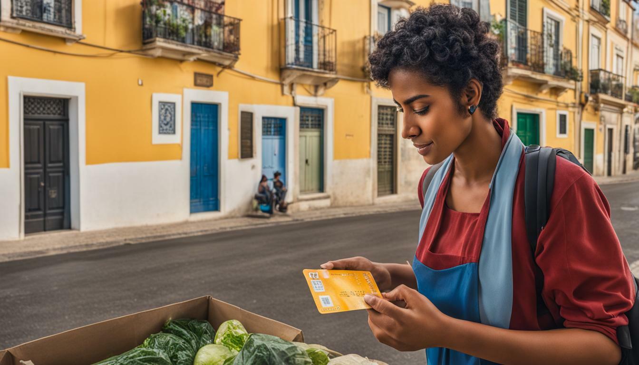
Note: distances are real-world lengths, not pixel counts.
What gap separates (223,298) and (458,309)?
4.69 meters

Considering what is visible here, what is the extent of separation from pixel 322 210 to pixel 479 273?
14508 mm

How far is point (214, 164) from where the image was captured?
14227 mm

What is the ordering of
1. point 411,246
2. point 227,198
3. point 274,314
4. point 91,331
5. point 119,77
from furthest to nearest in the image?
point 227,198
point 119,77
point 411,246
point 274,314
point 91,331

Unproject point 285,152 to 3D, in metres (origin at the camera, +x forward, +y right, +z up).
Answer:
(16.05, -1.00, 0.87)

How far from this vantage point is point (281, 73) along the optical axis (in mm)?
15656

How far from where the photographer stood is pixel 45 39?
35.1ft

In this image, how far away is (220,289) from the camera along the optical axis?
653 cm

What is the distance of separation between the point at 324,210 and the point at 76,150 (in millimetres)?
7282

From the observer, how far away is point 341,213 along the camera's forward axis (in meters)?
15.5

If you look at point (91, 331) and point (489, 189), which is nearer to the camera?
point (489, 189)

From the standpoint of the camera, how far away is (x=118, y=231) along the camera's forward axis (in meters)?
11.5

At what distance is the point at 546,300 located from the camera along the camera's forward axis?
1.54 metres

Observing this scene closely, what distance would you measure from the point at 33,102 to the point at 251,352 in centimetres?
1088

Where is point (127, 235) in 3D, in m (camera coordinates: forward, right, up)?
(11.10, -3.90, -1.06)

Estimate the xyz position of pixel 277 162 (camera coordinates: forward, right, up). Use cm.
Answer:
(1588, -122, 59)

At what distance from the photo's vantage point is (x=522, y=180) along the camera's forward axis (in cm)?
160

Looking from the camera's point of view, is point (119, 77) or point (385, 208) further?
point (385, 208)

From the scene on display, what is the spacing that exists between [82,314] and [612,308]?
528 centimetres

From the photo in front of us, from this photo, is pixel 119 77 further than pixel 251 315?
Yes

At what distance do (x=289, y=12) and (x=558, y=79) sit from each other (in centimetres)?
1473

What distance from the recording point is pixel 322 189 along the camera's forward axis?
17.2 meters

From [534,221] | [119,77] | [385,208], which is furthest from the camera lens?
[385,208]
